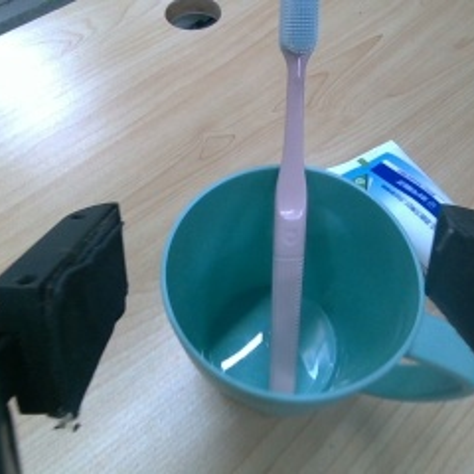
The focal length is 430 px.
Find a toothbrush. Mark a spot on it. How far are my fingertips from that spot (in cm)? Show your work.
Where the fingertips would meet: pixel (269, 218), depth ≈ 10.8 cm
Toothbrush: pixel (289, 198), depth ≈ 16.0 cm
Forward = object depth - fingertip depth = 16.0 - 10.8 = 5.2 cm
Right of the fingertips ≈ 1.0 cm
Down from the fingertips ≈ -1.0 cm
Straight-line distance = √(forward² + right² + down²) = √(5.2² + 1.0² + (-1.0)²) = 5.4 cm
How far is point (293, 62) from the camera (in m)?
0.144
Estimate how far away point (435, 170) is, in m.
0.294
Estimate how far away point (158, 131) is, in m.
0.306
